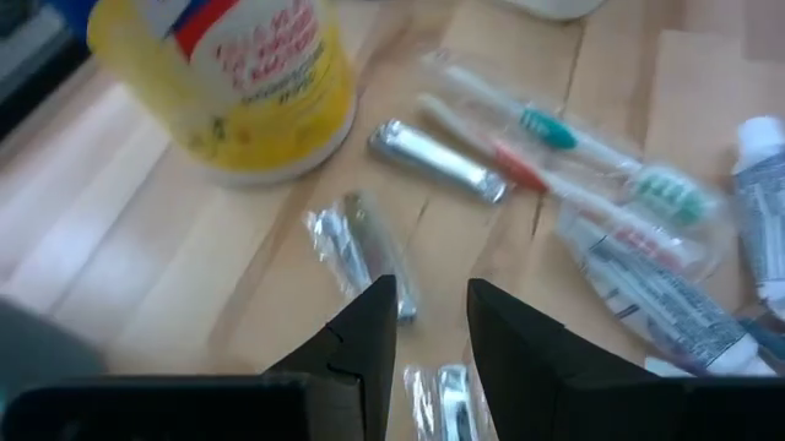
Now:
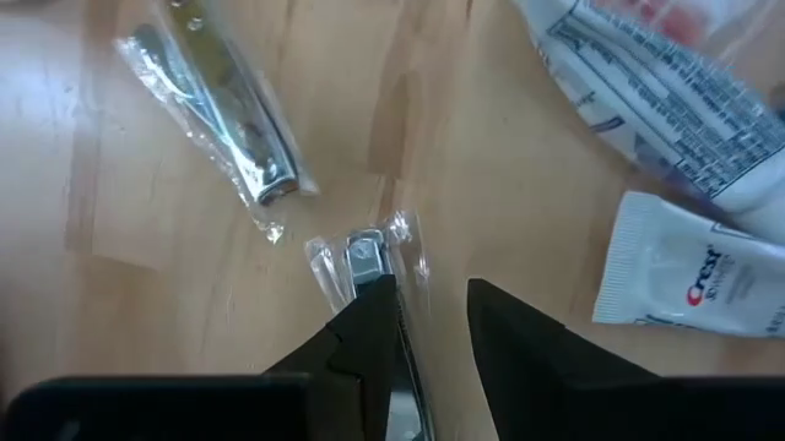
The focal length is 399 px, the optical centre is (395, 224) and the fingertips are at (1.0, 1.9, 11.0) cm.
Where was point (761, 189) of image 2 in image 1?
[737, 364]
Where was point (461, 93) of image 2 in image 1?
[526, 284]
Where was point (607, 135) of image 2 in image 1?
[628, 319]
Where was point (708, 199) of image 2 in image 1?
[704, 367]
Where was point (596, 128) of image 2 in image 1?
[620, 314]
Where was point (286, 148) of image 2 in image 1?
[409, 294]
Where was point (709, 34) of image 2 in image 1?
[683, 267]
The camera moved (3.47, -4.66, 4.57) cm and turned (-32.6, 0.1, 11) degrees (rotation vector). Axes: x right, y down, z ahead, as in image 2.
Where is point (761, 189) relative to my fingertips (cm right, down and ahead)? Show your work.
Match in image 1: (737, 364)
Lens distortion: small
With the camera's turn undone = (737, 364) rotated by (32.6, -0.1, -11) degrees = (739, 62)
Shift in y = 62 - 189 = -127 px
Pixels from centre = 62 - 224 = -162 px
Depth = (focal length * move down - pixels from centre * move ahead) / shift = (399 * (-4.66) - (-162) * 4.57) / (-127) = (-1859.34 - (-740.34)) / (-127) = -1119 / (-127) = 8.8 cm
Right of the camera = (x - centre x) * depth / focal length = (761 - 395) * 8.8 / 399 = 8.1 cm
Down from the camera = (y - centre y) * depth / focal length = (189 - 224) * 8.8 / 399 = -0.8 cm
From the fingertips = (right, down, depth) - fingertips = (8.1, -0.8, 8.8) - (1.0, 1.9, 11.0) = (7.1, -2.7, -2.2) cm
Between the fingers? no
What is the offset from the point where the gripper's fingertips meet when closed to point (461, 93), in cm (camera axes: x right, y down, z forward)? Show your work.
Match in image 1: (526, 284)
Lens distortion: small
With the camera's turn undone = (526, 284) rotated by (32.6, -0.1, -11) degrees = (525, 17)
Shift in y = 17 - 93 = -76 px
Pixels from centre = 17 - 224 = -207 px
Depth = (focal length * move down - pixels from centre * move ahead) / shift = (399 * (-4.66) - (-207) * 4.57) / (-76) = (-1859.34 - (-945.99)) / (-76) = -913.35 / (-76) = 12.0 cm
Right of the camera = (x - centre x) * depth / focal length = (461 - 395) * 12.0 / 399 = 2.0 cm
Down from the camera = (y - centre y) * depth / focal length = (93 - 224) * 12.0 / 399 = -3.9 cm
From the fingertips = (right, down, depth) - fingertips = (2.0, -3.9, 12.0) - (1.0, 1.9, 11.0) = (1.0, -5.8, 1.0) cm
Between the fingers? no
